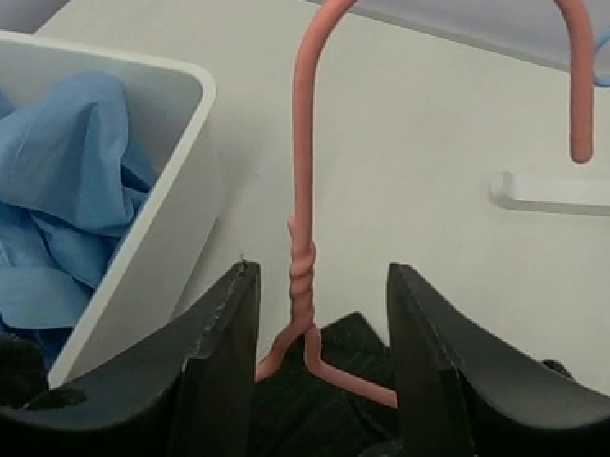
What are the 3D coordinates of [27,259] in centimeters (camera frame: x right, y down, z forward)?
(-18.6, 2.0, 43.7)

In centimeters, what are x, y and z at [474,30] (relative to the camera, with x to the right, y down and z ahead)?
(20.5, -24.0, 75.7)

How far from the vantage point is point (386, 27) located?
2.592 ft

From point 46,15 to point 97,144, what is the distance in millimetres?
564

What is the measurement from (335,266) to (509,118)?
0.26 meters

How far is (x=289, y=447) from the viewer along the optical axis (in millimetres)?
508

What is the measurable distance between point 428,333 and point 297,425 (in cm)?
43.9

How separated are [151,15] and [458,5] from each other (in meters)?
0.40

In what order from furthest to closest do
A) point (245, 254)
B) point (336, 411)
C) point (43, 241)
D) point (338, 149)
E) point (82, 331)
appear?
point (338, 149), point (245, 254), point (336, 411), point (43, 241), point (82, 331)

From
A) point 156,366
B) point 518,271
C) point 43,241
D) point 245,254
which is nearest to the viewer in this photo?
point 156,366

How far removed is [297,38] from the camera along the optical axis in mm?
794

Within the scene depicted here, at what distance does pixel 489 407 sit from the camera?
0.07 m

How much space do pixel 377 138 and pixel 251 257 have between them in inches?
7.58

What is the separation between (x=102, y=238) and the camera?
50.6cm

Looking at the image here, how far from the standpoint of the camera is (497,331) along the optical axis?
1.853 ft

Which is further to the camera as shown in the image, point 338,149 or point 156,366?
point 338,149

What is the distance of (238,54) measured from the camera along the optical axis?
0.79m

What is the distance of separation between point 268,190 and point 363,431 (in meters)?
0.27

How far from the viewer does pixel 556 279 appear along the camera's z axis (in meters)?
0.58

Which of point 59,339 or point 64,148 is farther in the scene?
point 59,339

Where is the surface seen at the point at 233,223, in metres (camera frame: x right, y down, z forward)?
(-0.072, -0.006, 0.657)

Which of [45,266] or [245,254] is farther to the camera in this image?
[245,254]

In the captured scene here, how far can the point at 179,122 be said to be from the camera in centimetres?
60.1
